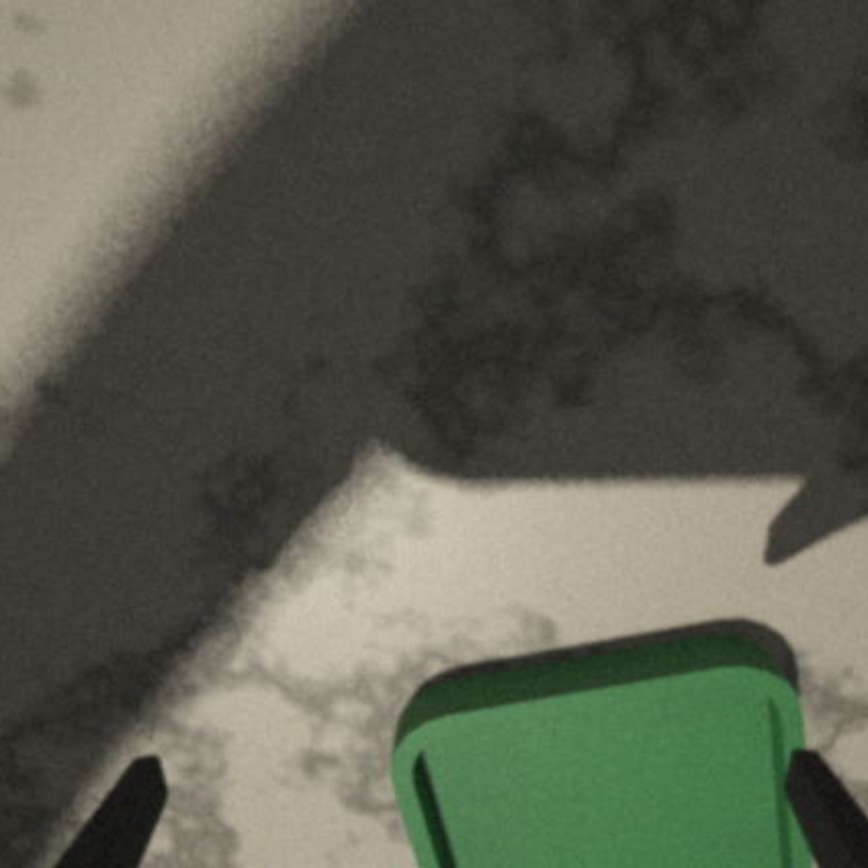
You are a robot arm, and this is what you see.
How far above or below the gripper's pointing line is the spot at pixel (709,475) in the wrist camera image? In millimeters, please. up 27 millimetres
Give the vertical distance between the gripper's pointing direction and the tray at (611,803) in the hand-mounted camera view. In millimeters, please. down 47 millimetres
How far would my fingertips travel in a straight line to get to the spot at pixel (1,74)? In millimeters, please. 124 millimetres
